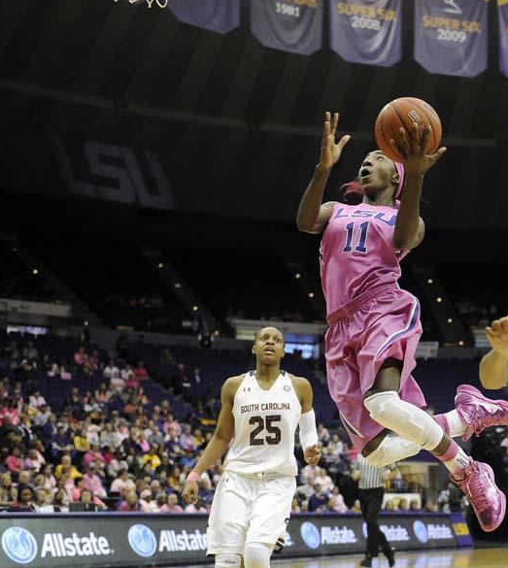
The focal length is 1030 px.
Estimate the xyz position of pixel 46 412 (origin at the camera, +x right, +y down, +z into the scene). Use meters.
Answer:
(-4.10, 2.53, 20.32)

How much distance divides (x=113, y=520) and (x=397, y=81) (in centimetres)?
1893

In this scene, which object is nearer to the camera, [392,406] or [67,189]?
[392,406]

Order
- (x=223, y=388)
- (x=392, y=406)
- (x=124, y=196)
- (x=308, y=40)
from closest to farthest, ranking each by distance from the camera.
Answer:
(x=392, y=406) → (x=223, y=388) → (x=308, y=40) → (x=124, y=196)

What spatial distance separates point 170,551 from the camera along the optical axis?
50.5 ft

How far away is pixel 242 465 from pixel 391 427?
2.07m

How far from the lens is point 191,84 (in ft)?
92.7

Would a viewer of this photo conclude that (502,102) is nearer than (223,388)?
No

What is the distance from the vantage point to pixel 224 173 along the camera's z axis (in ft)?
100

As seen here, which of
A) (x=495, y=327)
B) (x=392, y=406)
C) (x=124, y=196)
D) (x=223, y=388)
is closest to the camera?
(x=495, y=327)

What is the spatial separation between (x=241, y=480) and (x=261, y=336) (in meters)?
1.08

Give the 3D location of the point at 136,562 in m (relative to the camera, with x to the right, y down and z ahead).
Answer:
(-1.68, 3.98, 14.65)

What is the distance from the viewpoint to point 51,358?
25381 millimetres

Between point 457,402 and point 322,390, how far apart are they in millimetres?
25749

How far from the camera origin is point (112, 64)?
26659 mm

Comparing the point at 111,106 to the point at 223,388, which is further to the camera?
the point at 111,106

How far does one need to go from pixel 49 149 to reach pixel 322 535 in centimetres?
1388

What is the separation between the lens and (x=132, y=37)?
26151mm

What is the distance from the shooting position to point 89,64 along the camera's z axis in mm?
26241

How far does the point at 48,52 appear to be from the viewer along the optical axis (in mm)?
25416

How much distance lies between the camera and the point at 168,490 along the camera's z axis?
62.3ft

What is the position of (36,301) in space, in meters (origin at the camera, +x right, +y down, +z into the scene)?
(-6.54, 0.52, 31.00)

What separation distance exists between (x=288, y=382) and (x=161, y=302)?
2729 cm
